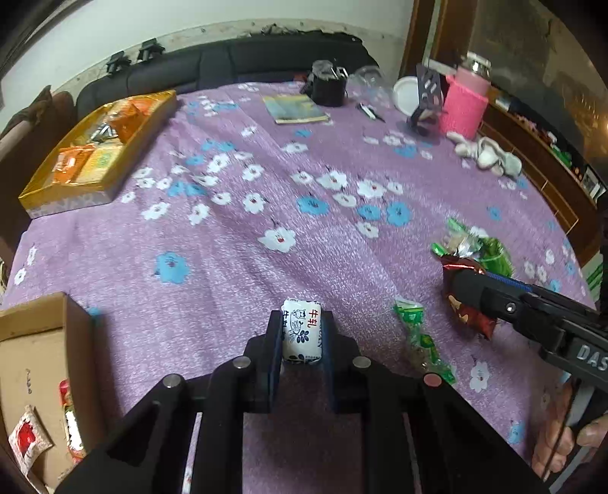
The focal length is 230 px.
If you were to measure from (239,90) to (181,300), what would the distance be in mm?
427

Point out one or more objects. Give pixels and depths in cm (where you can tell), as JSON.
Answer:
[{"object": "booklet", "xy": [296, 108], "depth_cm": 30.9}, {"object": "small white candy packet", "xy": [302, 331], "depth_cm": 11.5}, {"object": "cardboard box", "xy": [34, 376]}, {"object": "purple flowered tablecloth", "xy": [266, 213], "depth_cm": 17.9}]

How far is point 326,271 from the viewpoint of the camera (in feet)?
0.51

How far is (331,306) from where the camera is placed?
142mm

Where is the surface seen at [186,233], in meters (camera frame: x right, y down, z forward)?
(-0.088, -0.018, 0.162)

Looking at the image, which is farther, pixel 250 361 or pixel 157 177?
pixel 157 177

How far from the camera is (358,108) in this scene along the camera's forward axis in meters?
0.35

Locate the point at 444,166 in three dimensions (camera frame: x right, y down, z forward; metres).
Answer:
(0.195, -0.124, 0.262)

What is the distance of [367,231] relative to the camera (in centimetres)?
17.7

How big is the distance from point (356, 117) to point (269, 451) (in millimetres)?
415

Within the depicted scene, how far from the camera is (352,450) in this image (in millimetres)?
92

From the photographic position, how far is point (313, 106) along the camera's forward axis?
318 mm

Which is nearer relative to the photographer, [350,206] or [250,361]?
[250,361]

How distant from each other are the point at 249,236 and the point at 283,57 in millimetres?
1285

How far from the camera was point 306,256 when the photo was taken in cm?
16.1

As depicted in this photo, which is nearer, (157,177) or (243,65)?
(157,177)

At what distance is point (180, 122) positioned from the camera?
0.933 ft

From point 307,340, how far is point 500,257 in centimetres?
16.6
